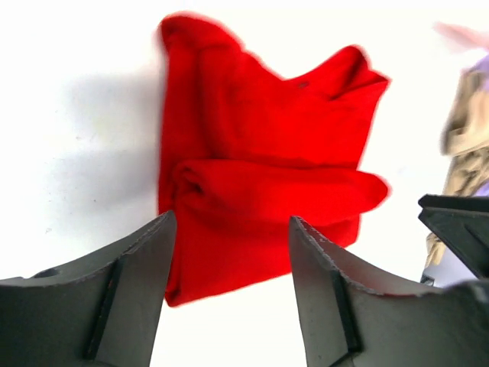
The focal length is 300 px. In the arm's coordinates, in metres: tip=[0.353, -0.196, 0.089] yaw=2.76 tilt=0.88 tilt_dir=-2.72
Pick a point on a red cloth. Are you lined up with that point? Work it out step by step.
Red cloth: pixel (262, 148)
Spot straight below the gripper: (167, 187)
Gap right in the picture ≈ 0.078 m
Gap up in the picture ≈ 0.020 m
Picture right, in the arm's axes = (cos(yaw), sin(yaw)) = (cos(2.76), sin(2.76)) = (-0.928, 0.372)
Picture up, in the arm's axes = (-sin(yaw), cos(yaw)) = (-0.372, -0.928)
Move = gap right × picture right + gap up × picture up = 0.078 × (-0.928, 0.372) + 0.020 × (-0.372, -0.928) = (-0.080, 0.010) m
New position = tip + move = (0.353, -0.196) + (-0.080, 0.010) = (0.273, -0.186) m
Distance to move = √((-0.080)² + 0.010²) = 0.081 m
Lined up (within 0.02 m)? 0.081 ≥ 0.02, so no
